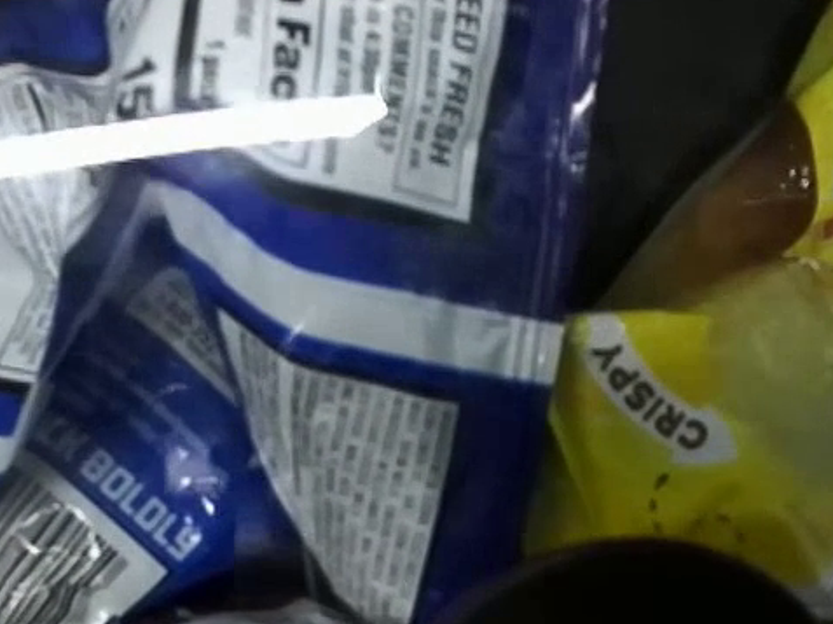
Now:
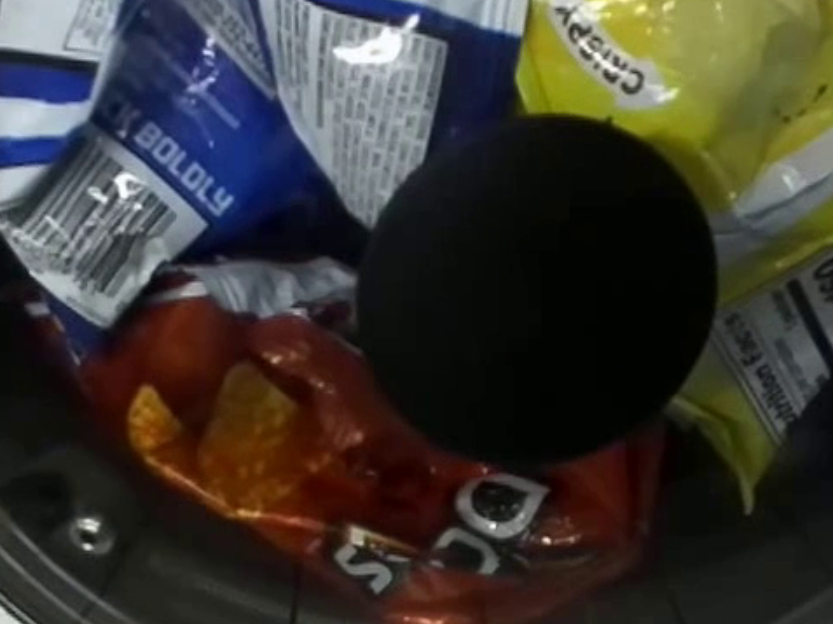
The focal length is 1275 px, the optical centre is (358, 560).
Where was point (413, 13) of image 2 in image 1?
[409, 370]
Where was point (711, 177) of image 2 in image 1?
[795, 546]
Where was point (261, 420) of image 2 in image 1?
out of view
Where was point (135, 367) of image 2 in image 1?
out of view
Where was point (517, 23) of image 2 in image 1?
[549, 370]
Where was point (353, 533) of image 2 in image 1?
out of view
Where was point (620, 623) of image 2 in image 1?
out of view
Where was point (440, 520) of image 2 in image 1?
out of view
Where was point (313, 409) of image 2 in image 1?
out of view
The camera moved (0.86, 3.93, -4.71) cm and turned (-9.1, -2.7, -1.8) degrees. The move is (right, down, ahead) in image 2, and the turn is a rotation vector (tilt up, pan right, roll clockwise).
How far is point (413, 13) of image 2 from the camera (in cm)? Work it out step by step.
Match in image 1: (409, 370)
Lens distortion: small
Corrected for the turn = (409, 370) rotated by (9.1, 2.7, 1.8) degrees = (482, 158)
Parallax in y = 158 − 13 = 145 px
Pixels from centre = 158 − 560 = -402 px
Depth = (focal length × move down − pixels from centre × move ahead) ÷ parallax = (1275 × 3.93 − (-402) × (-4.71)) ÷ 145 = (5010.75 − 1893.42) ÷ 145 = 3117.33 ÷ 145 = 21.5 cm
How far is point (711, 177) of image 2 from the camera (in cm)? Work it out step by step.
Match in image 1: (795, 546)
Lens distortion: small
Corrected for the turn = (795, 546) rotated by (9.1, 2.7, 1.8) degrees = (873, 355)
Parallax in y = 355 − 177 = 178 px
Pixels from centre = 355 − 560 = -205 px
Depth = (focal length × move down − pixels from centre × move ahead) ÷ parallax = (1275 × 3.93 − (-205) × (-4.71)) ÷ 178 = (5010.75 − 965.55) ÷ 178 = 4045.2 ÷ 178 = 22.7 cm
